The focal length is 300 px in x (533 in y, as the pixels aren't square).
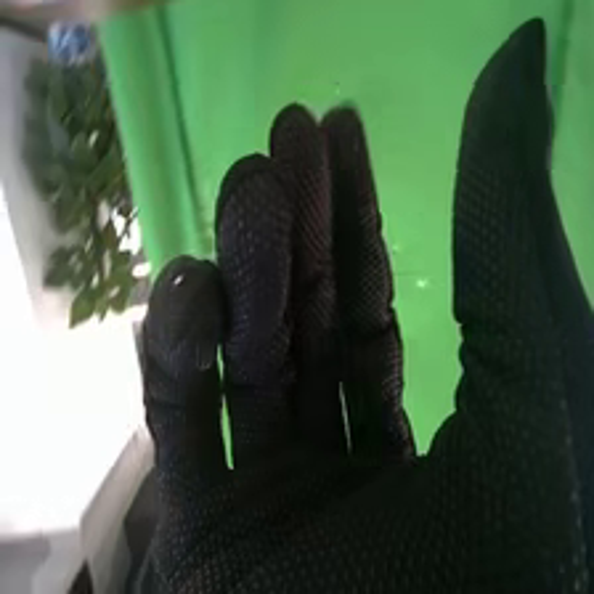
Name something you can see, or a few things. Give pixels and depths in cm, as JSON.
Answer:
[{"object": "green cloth", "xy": [412, 80], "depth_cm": 105.7}]

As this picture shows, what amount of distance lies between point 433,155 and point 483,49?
0.24 meters

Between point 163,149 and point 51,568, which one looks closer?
point 163,149

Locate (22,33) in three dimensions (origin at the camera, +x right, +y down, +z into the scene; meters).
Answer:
(-2.230, -1.186, 2.400)

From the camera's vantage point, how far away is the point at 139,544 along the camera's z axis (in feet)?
10.70

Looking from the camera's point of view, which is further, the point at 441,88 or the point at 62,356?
the point at 62,356

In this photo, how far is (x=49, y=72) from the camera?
2.42 m

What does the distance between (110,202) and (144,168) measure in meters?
1.89

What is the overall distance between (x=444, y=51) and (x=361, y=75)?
278 mm

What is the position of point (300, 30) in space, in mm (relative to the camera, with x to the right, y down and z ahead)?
(4, -530, 1062)

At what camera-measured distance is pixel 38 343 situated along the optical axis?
96.74 inches

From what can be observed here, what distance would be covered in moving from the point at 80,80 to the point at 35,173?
0.57 meters

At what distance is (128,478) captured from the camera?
3.35m

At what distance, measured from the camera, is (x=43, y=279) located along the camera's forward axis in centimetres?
251.4

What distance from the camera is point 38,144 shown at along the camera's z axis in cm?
245.9

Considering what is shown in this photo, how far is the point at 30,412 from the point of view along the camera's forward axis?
2.50 metres

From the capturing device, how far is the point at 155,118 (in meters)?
1.19
